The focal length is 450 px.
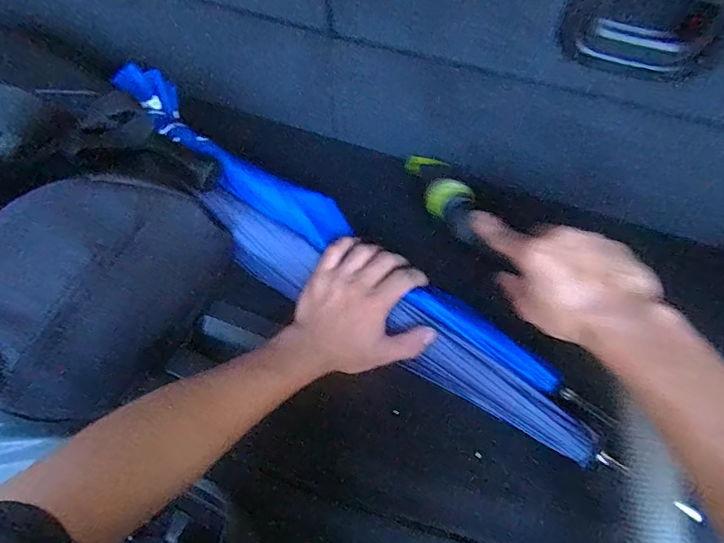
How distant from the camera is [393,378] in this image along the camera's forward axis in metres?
0.462

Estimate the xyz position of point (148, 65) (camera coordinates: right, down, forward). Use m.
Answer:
(-0.272, -0.263, 0.573)

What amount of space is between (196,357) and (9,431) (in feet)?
0.575

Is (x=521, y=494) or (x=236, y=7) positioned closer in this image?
(x=521, y=494)

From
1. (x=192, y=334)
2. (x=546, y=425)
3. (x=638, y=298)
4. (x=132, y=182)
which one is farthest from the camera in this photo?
(x=192, y=334)

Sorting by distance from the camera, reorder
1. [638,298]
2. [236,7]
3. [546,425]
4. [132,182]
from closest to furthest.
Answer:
[638,298]
[132,182]
[546,425]
[236,7]

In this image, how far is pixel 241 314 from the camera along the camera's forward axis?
0.506 meters

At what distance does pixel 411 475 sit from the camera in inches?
16.83

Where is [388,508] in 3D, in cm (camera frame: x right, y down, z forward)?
(2.4, 21.8, 41.6)

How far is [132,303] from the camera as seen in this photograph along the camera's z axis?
1.359 ft

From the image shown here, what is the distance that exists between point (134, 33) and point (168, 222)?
30.5cm

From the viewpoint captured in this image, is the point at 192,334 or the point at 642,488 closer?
the point at 642,488

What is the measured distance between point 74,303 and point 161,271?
0.256 feet

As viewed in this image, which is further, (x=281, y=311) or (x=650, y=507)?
(x=281, y=311)

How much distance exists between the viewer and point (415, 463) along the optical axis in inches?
17.01

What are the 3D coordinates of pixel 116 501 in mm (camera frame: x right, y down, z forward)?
(-161, 151, 296)

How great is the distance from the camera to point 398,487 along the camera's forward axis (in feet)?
1.388

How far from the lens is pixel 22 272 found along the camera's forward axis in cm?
33.5

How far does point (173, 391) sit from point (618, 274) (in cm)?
34.1

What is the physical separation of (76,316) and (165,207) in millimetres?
116

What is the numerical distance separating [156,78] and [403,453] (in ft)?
1.756

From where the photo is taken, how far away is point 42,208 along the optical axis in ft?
1.077

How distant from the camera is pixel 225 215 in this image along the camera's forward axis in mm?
475
